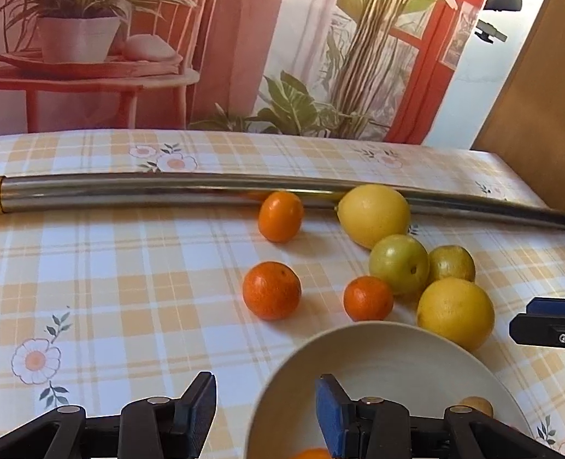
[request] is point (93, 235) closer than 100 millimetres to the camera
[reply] no
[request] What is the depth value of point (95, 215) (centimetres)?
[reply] The z-distance from the camera to point (95, 215) is 28.5 centimetres.
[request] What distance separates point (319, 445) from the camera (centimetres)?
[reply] In camera coordinates, point (319, 445) has a depth of 19.2 centimetres.
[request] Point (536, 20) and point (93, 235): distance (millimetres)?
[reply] The vector from point (536, 20) to point (93, 235) has a length of 722 millimetres.
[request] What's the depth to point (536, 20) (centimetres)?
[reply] Point (536, 20) has a depth from the camera of 53.0 centimetres.
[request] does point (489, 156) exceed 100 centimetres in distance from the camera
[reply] no
